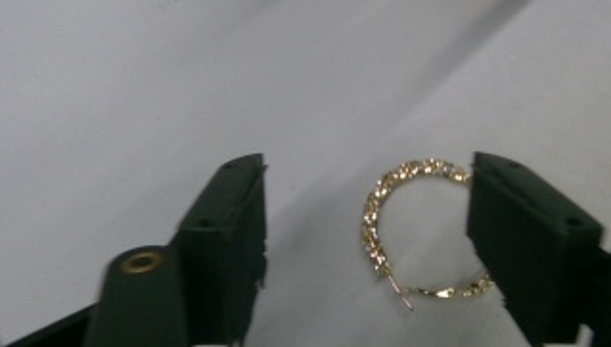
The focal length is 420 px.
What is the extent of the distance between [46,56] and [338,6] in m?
0.110

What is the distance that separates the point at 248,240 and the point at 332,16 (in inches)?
4.28

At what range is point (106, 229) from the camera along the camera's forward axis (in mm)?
128

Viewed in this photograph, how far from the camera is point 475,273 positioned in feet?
0.394

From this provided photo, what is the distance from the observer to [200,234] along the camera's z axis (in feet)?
0.228

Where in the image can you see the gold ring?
(416, 229)

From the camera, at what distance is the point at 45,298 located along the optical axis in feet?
0.396

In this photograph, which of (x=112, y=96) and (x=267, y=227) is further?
(x=112, y=96)

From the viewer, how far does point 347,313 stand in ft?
0.384

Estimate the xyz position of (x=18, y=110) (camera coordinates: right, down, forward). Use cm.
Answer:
(-9.9, -2.2, 14.5)

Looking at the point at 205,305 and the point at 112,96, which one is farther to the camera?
the point at 112,96

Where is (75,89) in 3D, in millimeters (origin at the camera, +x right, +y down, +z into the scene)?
(-81, -30, 147)

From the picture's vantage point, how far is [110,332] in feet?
0.181

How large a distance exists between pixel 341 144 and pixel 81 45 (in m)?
0.104

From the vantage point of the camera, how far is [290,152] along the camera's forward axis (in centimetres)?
13.6

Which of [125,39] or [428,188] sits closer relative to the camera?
[428,188]

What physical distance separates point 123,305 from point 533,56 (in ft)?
0.510

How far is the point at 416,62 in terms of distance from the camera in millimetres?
149
